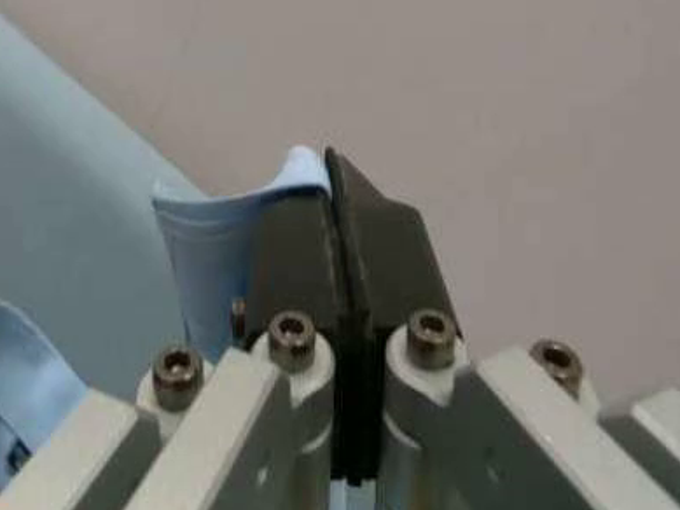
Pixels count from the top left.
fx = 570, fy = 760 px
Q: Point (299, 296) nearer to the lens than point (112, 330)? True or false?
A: True
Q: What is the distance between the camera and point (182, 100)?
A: Approx. 69.5 cm
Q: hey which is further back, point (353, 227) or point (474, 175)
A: Point (474, 175)
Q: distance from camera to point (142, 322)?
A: Approx. 60.8 cm
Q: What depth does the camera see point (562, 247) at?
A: Approx. 65.3 cm
